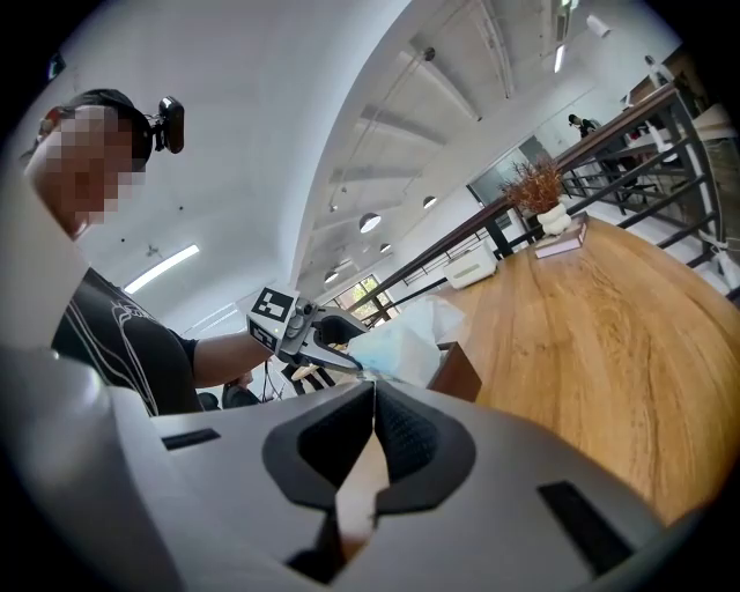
The distance from the camera to pixel column 296, row 161 is 1479mm.
Relative to the camera, pixel column 332, row 359 sits at a depth of 256mm.
From the lens, pixel column 281, row 330 is about 241mm away.
Measured from the camera, pixel column 283, row 205 is 2092mm away.
